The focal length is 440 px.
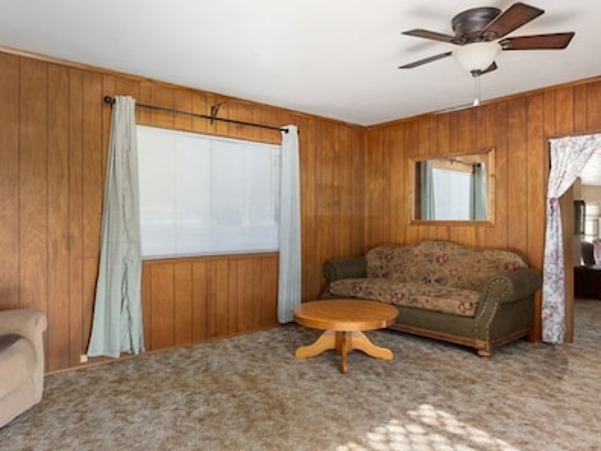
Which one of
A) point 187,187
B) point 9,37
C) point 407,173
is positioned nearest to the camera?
point 9,37

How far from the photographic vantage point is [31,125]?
3315 millimetres

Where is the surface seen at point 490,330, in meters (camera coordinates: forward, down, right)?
(3.86, 0.89, 1.63)

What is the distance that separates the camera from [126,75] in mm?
3799

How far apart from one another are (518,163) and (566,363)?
1.97 metres

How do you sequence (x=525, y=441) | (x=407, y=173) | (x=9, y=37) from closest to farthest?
(x=525, y=441)
(x=9, y=37)
(x=407, y=173)

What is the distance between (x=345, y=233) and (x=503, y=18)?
3.62m

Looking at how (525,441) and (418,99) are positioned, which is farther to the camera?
(418,99)

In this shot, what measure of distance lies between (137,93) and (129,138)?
1.59 ft

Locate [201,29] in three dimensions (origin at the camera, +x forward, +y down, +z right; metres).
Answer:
(2.89, -1.30, -0.66)

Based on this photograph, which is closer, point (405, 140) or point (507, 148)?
point (507, 148)

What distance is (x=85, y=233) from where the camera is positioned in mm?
3599

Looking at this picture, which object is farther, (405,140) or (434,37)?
(405,140)

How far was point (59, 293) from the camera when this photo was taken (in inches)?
137

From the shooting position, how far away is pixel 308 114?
207 inches

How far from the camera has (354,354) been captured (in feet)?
12.8

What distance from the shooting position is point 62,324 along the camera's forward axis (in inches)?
137

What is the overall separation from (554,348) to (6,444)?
14.2 feet

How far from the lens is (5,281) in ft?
10.6

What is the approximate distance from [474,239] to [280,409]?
10.2 ft

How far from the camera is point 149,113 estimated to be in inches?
155

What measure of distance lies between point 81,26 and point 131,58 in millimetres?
584

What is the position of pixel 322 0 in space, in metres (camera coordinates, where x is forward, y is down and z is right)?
(2.54, -1.30, 0.12)
